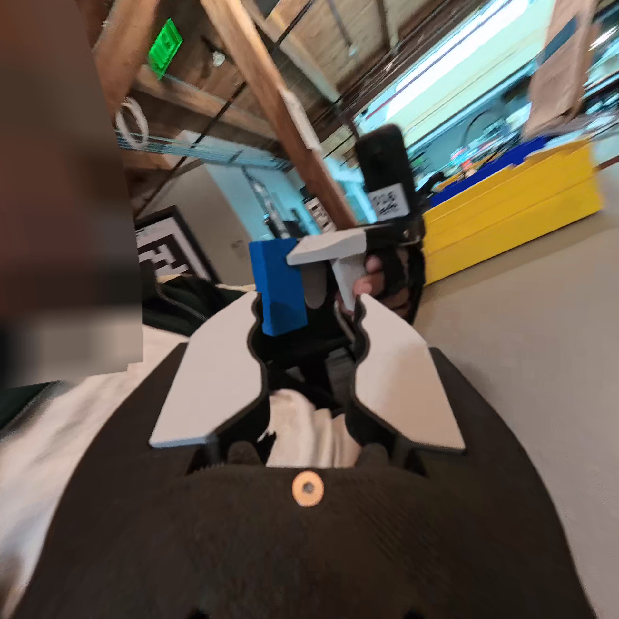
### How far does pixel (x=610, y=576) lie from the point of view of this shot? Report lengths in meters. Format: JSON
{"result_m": 0.10}

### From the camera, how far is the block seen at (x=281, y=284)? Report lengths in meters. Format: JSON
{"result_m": 0.17}

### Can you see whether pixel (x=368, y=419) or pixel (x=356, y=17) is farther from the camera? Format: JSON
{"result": "pixel (x=356, y=17)"}

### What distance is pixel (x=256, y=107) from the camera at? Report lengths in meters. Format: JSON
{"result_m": 4.31}

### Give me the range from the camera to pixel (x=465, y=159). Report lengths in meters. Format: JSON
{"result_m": 4.98}

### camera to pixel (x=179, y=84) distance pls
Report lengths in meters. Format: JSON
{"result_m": 3.07}

